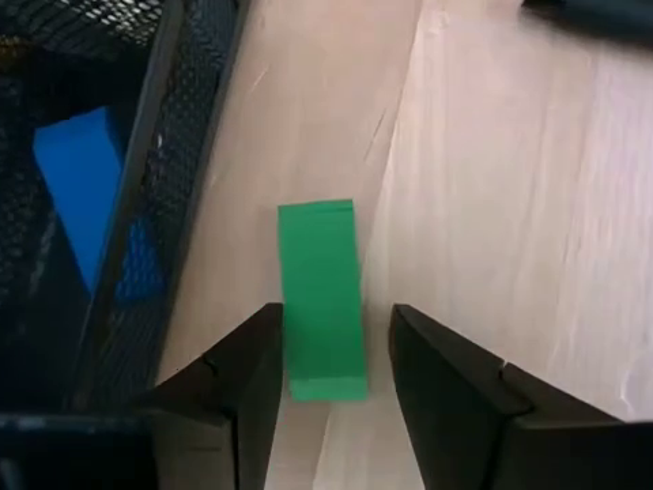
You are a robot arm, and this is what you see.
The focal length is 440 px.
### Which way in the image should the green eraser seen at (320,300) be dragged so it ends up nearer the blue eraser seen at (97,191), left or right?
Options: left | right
left

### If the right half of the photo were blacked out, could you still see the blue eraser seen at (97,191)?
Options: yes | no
yes

